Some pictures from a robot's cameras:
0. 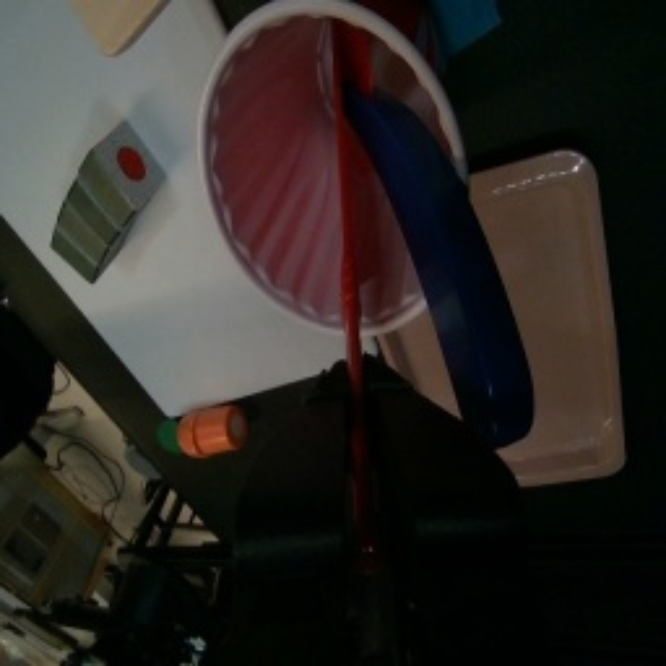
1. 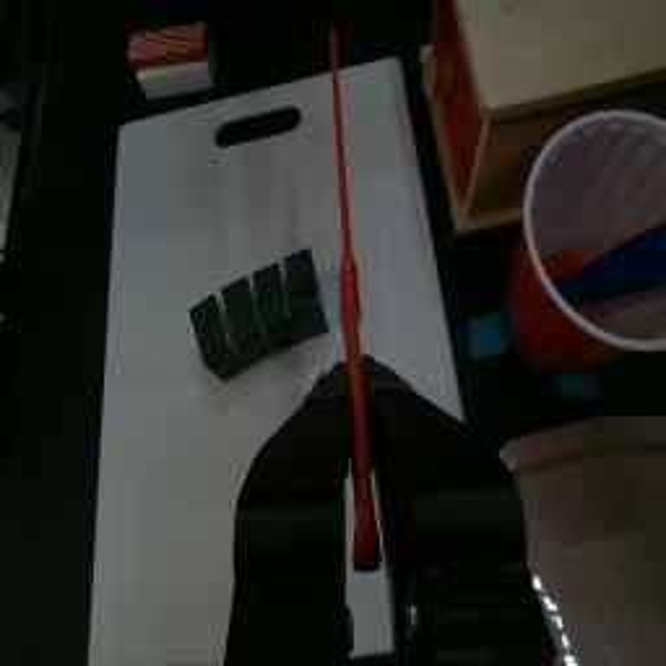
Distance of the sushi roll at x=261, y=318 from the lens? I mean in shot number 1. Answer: 281 mm
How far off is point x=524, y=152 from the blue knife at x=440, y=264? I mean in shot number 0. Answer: 142 mm
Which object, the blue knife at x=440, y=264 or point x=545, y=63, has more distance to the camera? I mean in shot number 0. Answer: point x=545, y=63
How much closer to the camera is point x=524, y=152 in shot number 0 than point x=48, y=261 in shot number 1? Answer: 140 mm
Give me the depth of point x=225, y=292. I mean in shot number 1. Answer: 289 mm
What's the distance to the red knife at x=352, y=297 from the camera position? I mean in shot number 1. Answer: 134 mm
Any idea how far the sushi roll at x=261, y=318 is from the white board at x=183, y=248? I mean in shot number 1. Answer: 117 mm
